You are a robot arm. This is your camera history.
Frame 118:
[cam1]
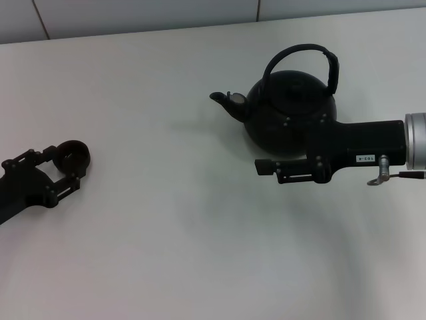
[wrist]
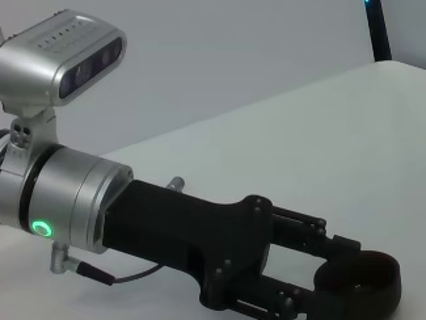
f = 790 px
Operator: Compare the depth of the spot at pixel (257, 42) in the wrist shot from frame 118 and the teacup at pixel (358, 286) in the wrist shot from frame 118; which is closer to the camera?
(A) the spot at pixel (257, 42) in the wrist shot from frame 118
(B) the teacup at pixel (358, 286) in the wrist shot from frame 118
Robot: B
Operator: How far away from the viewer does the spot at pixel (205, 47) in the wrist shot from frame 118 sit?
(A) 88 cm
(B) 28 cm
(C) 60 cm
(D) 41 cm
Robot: A
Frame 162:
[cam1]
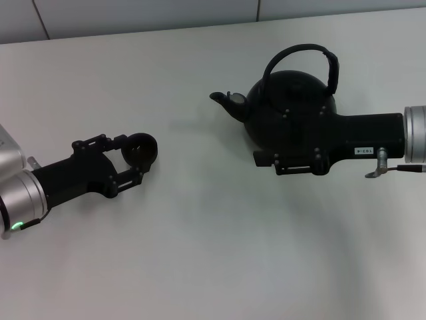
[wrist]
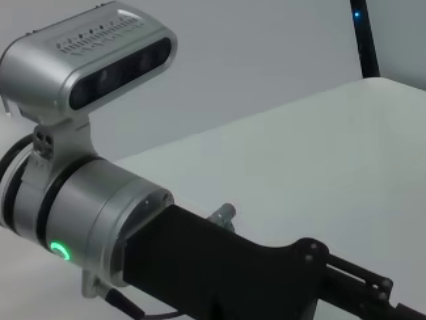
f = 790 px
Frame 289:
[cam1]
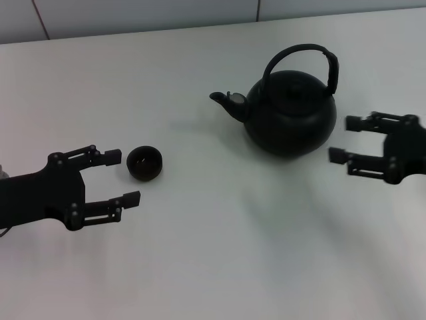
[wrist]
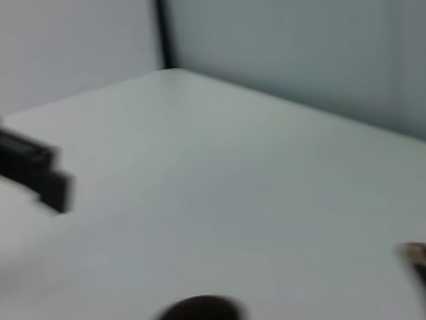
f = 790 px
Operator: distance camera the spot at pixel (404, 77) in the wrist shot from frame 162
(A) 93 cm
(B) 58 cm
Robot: A
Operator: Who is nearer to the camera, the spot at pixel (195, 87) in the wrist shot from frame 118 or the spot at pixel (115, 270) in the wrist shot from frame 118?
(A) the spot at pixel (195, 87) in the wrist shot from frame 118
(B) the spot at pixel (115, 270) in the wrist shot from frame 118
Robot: B
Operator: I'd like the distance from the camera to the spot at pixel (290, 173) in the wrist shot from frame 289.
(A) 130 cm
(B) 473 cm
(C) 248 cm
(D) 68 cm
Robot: D
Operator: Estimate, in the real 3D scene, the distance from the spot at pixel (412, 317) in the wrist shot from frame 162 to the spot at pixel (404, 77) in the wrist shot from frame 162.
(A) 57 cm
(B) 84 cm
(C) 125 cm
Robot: A
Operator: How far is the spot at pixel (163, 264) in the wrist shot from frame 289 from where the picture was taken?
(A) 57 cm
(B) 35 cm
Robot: A
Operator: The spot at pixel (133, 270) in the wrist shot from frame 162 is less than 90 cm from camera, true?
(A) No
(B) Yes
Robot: B
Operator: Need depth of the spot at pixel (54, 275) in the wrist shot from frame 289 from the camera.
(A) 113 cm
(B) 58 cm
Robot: B
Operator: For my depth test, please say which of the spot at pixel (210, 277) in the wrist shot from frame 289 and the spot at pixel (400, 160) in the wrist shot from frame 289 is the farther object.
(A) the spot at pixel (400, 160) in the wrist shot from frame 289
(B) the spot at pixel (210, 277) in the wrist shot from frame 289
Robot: A
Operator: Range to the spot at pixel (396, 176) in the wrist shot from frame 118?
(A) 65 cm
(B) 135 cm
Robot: A
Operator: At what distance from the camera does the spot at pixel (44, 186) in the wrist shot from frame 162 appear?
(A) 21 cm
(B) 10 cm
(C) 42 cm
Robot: C
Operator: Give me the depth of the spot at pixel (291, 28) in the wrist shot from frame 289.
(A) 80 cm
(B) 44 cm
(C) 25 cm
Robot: A
